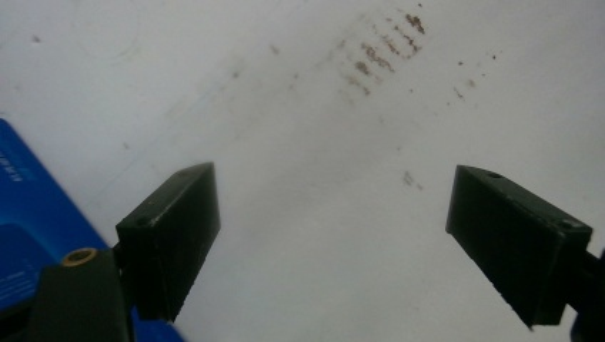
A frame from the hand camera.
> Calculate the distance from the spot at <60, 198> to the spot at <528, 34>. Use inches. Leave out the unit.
13.1
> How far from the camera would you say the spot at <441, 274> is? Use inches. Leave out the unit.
8.2
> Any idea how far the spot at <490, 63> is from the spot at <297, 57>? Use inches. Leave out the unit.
5.0
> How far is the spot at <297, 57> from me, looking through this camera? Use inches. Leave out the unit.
8.1
